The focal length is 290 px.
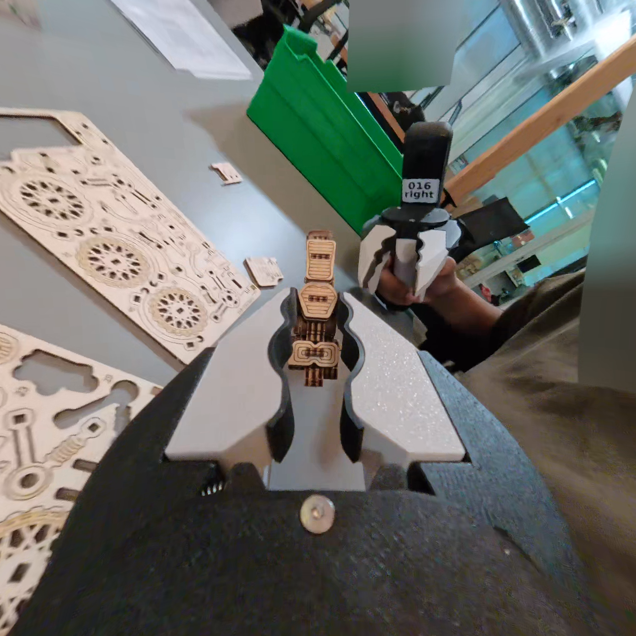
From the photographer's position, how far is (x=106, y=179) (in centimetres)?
18.1

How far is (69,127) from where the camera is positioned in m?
0.180

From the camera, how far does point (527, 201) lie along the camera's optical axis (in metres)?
4.853

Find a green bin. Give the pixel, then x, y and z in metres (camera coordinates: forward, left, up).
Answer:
(313, 125), at (0.375, 0.006, 0.251)

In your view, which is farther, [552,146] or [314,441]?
[552,146]

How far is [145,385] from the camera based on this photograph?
13.9 centimetres

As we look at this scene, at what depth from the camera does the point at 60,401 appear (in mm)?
115

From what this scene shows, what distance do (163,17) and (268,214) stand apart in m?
0.291

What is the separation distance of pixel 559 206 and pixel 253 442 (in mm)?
6280

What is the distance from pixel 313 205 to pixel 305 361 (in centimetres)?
31.8

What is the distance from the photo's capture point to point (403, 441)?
0.216 ft

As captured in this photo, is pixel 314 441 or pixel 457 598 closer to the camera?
pixel 457 598

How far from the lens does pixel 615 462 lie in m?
0.184

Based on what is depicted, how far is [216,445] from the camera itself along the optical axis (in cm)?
6.5

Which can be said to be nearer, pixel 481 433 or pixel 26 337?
pixel 481 433

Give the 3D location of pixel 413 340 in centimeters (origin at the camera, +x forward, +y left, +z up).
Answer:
(40.8, -13.6, -3.2)

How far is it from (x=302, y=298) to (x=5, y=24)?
267 mm

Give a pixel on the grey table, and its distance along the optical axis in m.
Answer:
[129, 89], 0.242 m

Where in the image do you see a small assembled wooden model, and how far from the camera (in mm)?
(315, 332), 138 mm

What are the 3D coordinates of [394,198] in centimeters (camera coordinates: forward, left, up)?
(41.2, -11.1, 17.4)
